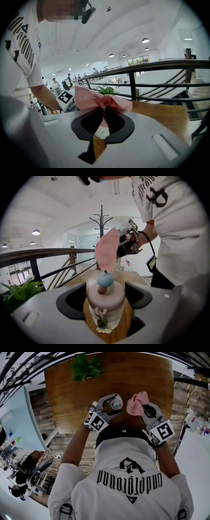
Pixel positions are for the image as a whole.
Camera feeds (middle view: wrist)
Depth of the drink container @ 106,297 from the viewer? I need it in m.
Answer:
0.083 m
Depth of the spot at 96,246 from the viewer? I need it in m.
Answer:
0.134 m
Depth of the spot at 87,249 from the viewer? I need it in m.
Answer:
0.942 m
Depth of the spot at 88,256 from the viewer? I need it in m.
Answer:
3.900 m
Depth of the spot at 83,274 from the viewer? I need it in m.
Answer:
0.487 m
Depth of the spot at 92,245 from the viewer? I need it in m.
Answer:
3.712 m
